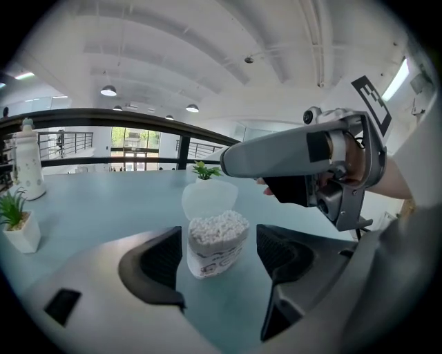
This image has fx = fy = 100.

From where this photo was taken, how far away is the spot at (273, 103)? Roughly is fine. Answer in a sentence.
Along the camera's viewing axis, the spot at (273, 103) is 2.7 metres out.
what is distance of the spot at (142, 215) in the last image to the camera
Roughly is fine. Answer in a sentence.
The spot at (142, 215) in the last image has a depth from the camera of 0.2 metres.
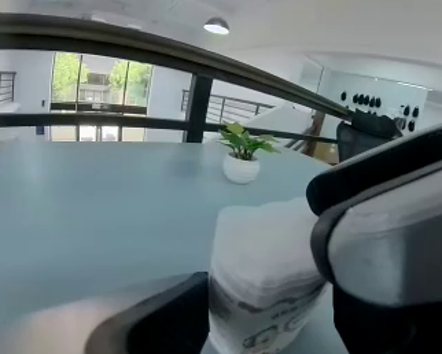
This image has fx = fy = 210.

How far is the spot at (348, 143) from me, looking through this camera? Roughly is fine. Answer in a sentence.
Relative to the camera, the spot at (348, 143) sits at a depth of 1.2 metres.
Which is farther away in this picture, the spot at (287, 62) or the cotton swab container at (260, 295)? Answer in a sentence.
Between the spot at (287, 62) and the cotton swab container at (260, 295), the one lying at greater depth is the spot at (287, 62).
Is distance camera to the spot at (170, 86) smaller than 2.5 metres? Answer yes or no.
No.
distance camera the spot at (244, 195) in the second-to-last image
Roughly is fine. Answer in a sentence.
The distance from the camera to the spot at (244, 195) in the second-to-last image is 0.4 metres.
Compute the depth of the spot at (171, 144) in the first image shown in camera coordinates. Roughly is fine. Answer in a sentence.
The camera sees the spot at (171, 144) in the first image shown at a depth of 5.7 metres.
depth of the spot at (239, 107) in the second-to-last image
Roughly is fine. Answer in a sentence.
The range from the camera to the spot at (239, 107) in the second-to-last image is 3.5 metres.
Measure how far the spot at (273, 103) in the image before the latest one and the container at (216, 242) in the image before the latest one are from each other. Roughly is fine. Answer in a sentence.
The spot at (273, 103) in the image before the latest one and the container at (216, 242) in the image before the latest one are 3.9 metres apart.
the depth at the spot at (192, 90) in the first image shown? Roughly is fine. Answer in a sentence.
The depth of the spot at (192, 90) in the first image shown is 3.8 metres.
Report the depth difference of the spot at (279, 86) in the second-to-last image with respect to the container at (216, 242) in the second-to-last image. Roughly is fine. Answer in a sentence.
The front-to-back separation from the container at (216, 242) in the second-to-last image back to the spot at (279, 86) in the second-to-last image is 2.4 metres.
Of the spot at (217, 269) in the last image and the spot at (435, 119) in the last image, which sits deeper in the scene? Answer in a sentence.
Between the spot at (435, 119) in the last image and the spot at (217, 269) in the last image, the one that lies farther from the camera is the spot at (435, 119) in the last image.
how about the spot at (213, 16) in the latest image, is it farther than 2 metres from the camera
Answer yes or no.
Yes.
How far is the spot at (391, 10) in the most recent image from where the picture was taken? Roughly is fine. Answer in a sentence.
Relative to the camera, the spot at (391, 10) in the most recent image sits at a depth of 1.9 metres.
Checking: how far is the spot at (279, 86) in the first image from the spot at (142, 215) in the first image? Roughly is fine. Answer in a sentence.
The distance from the spot at (279, 86) in the first image to the spot at (142, 215) in the first image is 4.3 metres.
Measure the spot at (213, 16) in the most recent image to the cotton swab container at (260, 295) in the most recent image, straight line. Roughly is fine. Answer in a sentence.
The 3D distance between the spot at (213, 16) in the most recent image and the cotton swab container at (260, 295) in the most recent image comes to 6.3 metres.
